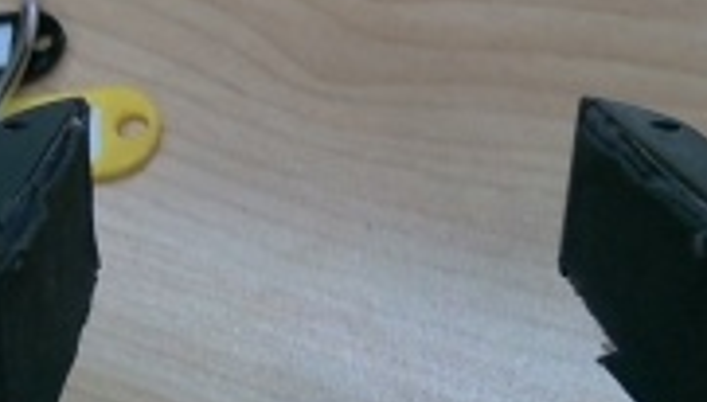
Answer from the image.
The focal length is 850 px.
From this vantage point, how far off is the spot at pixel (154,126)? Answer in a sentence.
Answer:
Judging by eye, the spot at pixel (154,126) is 0.173m from the camera.
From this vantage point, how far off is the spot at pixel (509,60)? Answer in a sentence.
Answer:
Judging by eye, the spot at pixel (509,60) is 0.185m from the camera.
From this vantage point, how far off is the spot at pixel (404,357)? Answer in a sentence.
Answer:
Judging by eye, the spot at pixel (404,357) is 0.154m from the camera.
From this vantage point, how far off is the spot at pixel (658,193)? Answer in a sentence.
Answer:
Judging by eye, the spot at pixel (658,193) is 0.086m from the camera.
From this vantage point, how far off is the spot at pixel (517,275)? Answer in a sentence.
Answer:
Judging by eye, the spot at pixel (517,275) is 0.162m from the camera.
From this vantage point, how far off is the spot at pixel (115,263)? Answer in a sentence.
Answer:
Judging by eye, the spot at pixel (115,263) is 0.161m from the camera.
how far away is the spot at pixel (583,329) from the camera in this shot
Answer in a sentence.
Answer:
The z-distance from the camera to the spot at pixel (583,329) is 0.157m.
